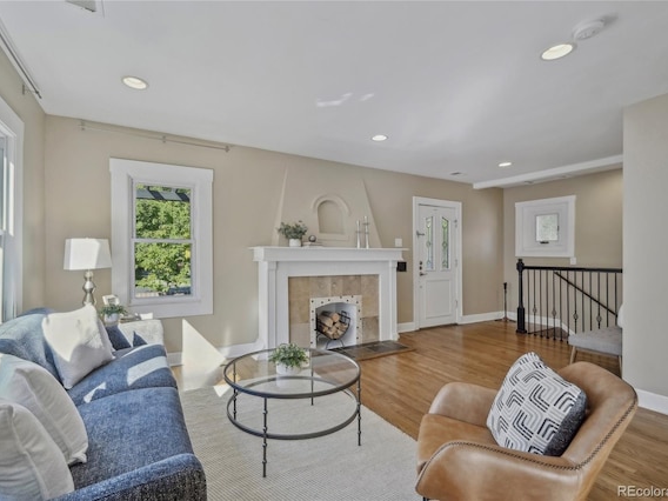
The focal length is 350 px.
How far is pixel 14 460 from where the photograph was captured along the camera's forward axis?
876 millimetres

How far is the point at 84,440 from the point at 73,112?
9.93 ft

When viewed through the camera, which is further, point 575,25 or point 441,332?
point 441,332

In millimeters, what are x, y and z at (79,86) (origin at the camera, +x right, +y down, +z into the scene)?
(-1962, -1262, 2596)

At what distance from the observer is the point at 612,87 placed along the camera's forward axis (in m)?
2.76

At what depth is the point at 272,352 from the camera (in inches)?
107

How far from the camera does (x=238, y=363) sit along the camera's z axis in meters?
2.58

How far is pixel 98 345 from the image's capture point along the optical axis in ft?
7.29

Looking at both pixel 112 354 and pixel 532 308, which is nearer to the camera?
pixel 112 354

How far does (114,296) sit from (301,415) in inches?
85.3

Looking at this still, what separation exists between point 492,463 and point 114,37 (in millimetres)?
2835

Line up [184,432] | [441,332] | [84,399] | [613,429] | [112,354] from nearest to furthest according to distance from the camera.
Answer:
1. [613,429]
2. [184,432]
3. [84,399]
4. [112,354]
5. [441,332]

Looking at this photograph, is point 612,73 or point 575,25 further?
point 612,73

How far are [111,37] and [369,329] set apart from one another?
4.08 meters

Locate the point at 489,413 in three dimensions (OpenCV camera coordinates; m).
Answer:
(0.72, 0.75, 1.66)

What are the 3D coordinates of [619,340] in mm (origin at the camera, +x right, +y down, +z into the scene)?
(2611, 827, 3345)

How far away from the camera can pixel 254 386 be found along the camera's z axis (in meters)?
2.33

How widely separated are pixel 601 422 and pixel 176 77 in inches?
119

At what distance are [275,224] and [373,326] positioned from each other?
1942 millimetres

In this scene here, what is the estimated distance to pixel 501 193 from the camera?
266 inches

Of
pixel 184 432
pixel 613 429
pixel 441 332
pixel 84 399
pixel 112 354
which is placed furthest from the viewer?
pixel 441 332

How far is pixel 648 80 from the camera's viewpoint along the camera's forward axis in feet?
8.71

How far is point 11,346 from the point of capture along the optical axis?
5.12 ft
